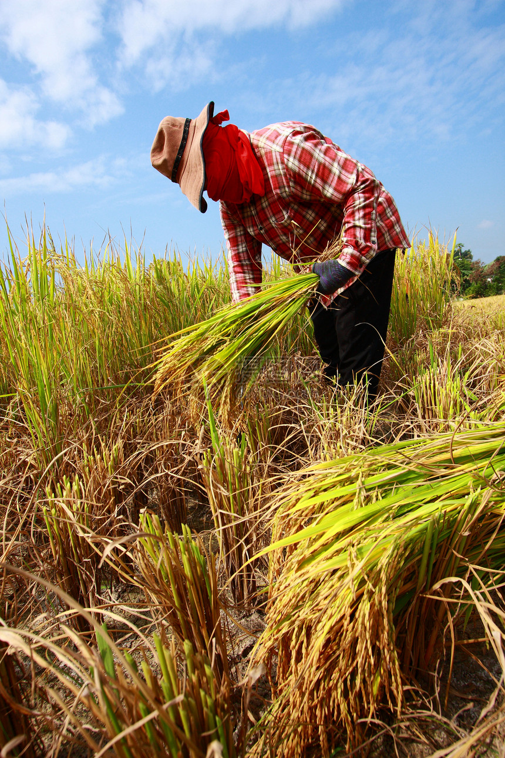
Operator: Quick check: the bundle of rice stalks @ <232, 344> wider than 0.1 m?
Robot: Yes.
